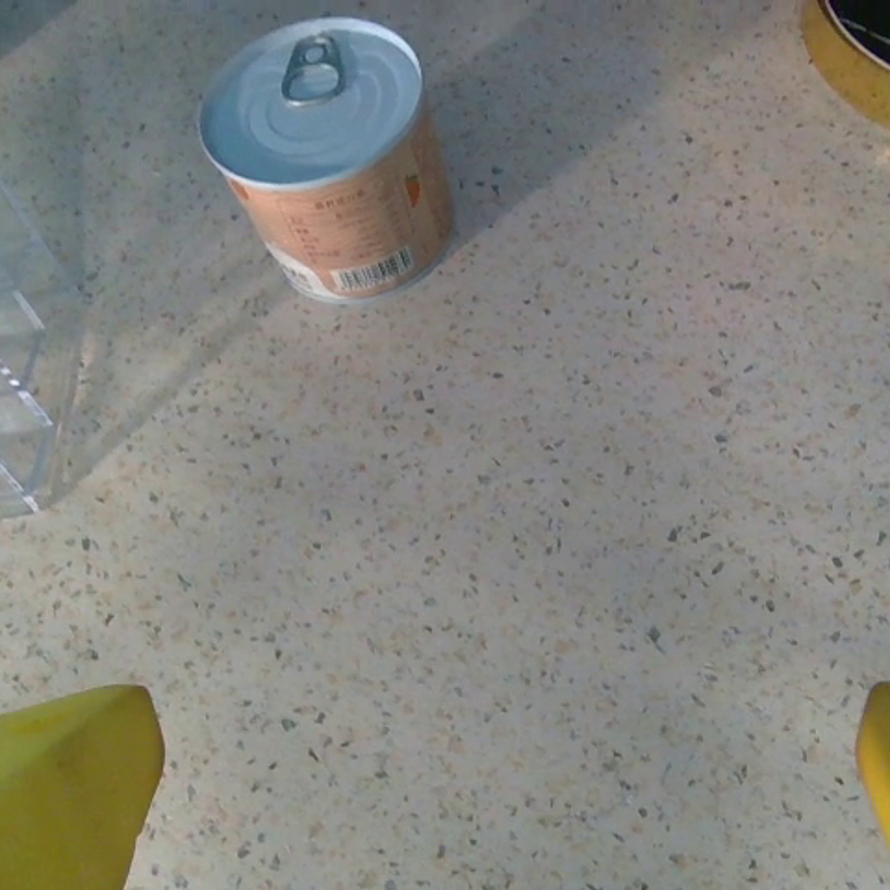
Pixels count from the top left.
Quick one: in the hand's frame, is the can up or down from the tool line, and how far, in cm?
Up 6.2 cm
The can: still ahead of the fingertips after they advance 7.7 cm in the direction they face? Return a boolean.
True
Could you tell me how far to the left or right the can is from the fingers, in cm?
Left 5.9 cm
